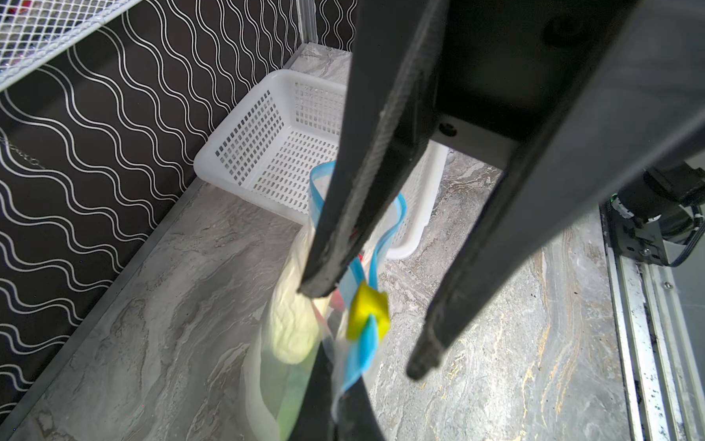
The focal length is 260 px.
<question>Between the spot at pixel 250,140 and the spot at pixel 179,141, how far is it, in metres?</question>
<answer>I'd say 0.132 m.</answer>
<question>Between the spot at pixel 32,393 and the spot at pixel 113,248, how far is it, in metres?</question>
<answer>I'd say 0.191 m.</answer>
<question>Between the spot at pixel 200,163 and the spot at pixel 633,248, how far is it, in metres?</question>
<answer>I'd say 0.697 m.</answer>
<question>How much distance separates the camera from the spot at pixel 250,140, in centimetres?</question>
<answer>I'd estimate 46.7 cm.</answer>
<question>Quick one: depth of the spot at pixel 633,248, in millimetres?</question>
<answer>Close to 457 mm.</answer>
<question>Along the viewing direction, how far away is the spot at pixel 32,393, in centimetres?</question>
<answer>Close to 34.7 cm.</answer>
